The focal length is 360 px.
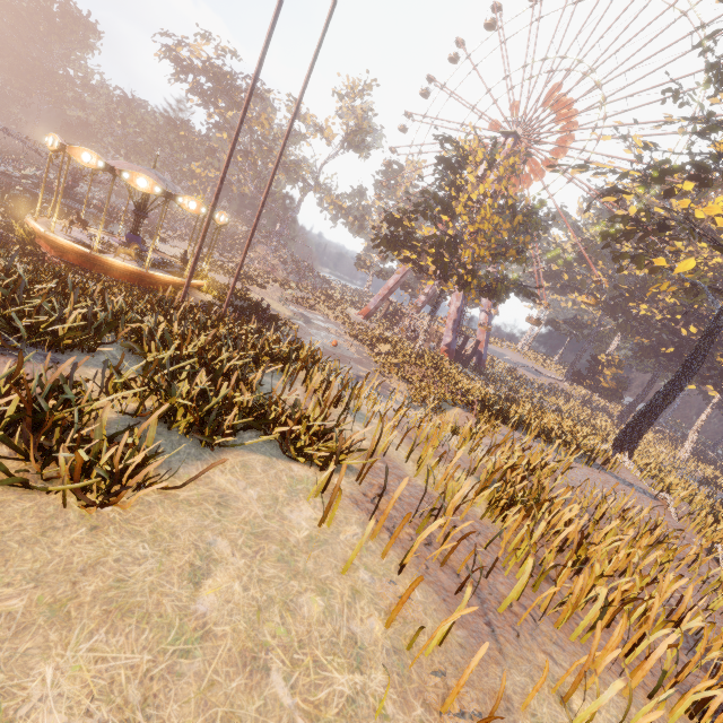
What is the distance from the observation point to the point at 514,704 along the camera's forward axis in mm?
4367

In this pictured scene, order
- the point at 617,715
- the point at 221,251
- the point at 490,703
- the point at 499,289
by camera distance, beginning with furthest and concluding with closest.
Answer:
the point at 221,251, the point at 499,289, the point at 617,715, the point at 490,703

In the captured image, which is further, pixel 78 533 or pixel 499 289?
pixel 499 289

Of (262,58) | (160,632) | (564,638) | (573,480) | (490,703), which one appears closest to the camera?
(160,632)

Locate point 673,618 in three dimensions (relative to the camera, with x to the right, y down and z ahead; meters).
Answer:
(6.44, 5.30, 7.46)

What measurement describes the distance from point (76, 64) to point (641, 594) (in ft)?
365

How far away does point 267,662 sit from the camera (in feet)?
11.8

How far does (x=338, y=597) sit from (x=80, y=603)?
9.08ft

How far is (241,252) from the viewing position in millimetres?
58500

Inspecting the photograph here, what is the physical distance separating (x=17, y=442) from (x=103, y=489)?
4.99 feet

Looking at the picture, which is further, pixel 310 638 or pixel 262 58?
pixel 262 58

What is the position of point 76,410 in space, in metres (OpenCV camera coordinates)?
(-3.83, 0.66, 4.86)

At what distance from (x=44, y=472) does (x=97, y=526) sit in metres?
0.92

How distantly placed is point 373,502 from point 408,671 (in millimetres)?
3033

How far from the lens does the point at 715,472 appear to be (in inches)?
1716

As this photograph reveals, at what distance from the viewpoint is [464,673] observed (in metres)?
3.78

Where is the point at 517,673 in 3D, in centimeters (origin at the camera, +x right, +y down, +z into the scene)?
(208, 416, 482)

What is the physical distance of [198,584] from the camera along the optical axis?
4023 mm

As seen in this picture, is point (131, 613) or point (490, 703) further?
point (490, 703)

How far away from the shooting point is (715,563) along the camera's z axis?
1408 cm

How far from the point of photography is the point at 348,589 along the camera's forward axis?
15.9ft

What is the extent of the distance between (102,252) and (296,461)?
2089cm

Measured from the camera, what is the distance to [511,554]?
700 centimetres
